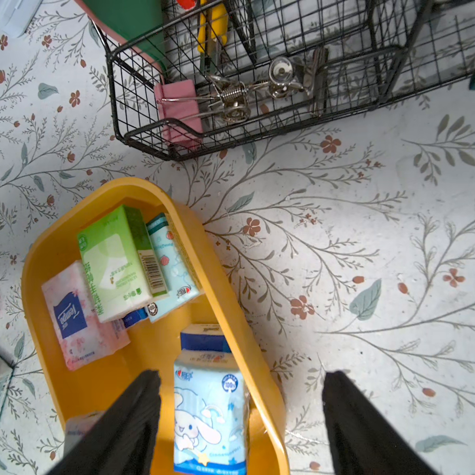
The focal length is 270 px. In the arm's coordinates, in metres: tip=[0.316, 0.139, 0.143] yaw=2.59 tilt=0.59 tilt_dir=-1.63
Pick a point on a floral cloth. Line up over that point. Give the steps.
Floral cloth: pixel (420, 233)
Spot straight below the gripper: (295, 304)
Error right in the image ≈ 0.095 m
Error up in the image ≈ 0.057 m
Image right, in the arm's axes = (cos(yaw), sin(yaw)) = (cos(2.59), sin(2.59)) = (-0.852, 0.524)
Image up, in the arm's axes = (-sin(yaw), cos(yaw)) = (-0.524, -0.852)
Move = error right * image right + error up * image up = 0.095 * (-0.852, 0.524) + 0.057 * (-0.524, -0.852) = (-0.111, 0.001) m
Target = tip + move = (0.316, 0.139) + (-0.111, 0.001) = (0.205, 0.140) m
Distance to move = sqrt((-0.111)^2 + 0.001^2) = 0.111 m
Lined up before moving (within 0.02 m)? 0.111 >= 0.02, so no
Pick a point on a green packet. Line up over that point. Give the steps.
Green packet: pixel (122, 269)
Spot straight below the gripper: (295, 304)
Error right in the image ≈ -0.122 m
Error up in the image ≈ 0.029 m
Image right, in the arm's axes = (cos(yaw), sin(yaw)) = (cos(2.59), sin(2.59)) = (-0.852, 0.524)
Image up, in the arm's axes = (-sin(yaw), cos(yaw)) = (-0.524, -0.852)
Move = error right * image right + error up * image up = -0.122 * (-0.852, 0.524) + 0.029 * (-0.524, -0.852) = (0.089, -0.089) m
Target = tip + move = (0.316, 0.139) + (0.089, -0.089) = (0.405, 0.050) m
Distance to move = sqrt(0.089^2 + (-0.089)^2) = 0.126 m
Lined up before moving (within 0.02 m)? 0.126 >= 0.02, so no
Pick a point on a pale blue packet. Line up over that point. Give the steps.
Pale blue packet: pixel (209, 384)
Spot straight below the gripper: (295, 304)
Error right in the image ≈ -0.050 m
Error up in the image ≈ -0.043 m
Image right, in the arm's axes = (cos(yaw), sin(yaw)) = (cos(2.59), sin(2.59)) = (-0.852, 0.524)
Image up, in the arm's axes = (-sin(yaw), cos(yaw)) = (-0.524, -0.852)
Move = error right * image right + error up * image up = -0.050 * (-0.852, 0.524) + (-0.043) * (-0.524, -0.852) = (0.065, 0.010) m
Target = tip + move = (0.316, 0.139) + (0.065, 0.010) = (0.381, 0.149) m
Distance to move = sqrt(0.065^2 + 0.010^2) = 0.066 m
Lined up before moving (within 0.02 m)? 0.066 >= 0.02, so no
